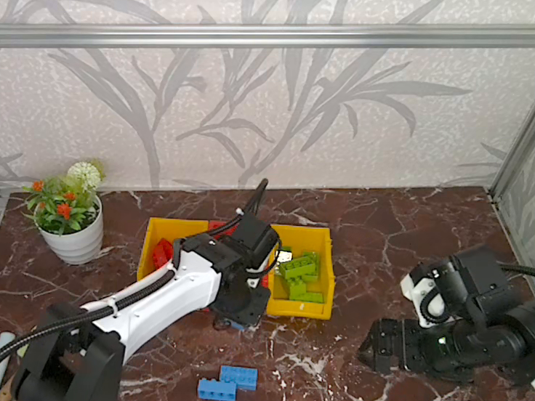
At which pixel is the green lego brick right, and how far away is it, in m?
(298, 292), 1.024 m
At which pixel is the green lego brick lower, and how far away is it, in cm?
(300, 271), 104.1 cm
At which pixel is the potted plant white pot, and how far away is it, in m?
(82, 246), 1.049 m
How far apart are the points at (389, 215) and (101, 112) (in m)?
0.66
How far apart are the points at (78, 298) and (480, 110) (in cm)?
90.9
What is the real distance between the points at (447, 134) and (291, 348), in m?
0.59
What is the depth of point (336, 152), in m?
1.20
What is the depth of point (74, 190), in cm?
102.0
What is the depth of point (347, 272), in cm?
108.8
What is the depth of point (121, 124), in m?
1.14
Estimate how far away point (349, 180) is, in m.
1.26
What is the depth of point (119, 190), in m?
1.25
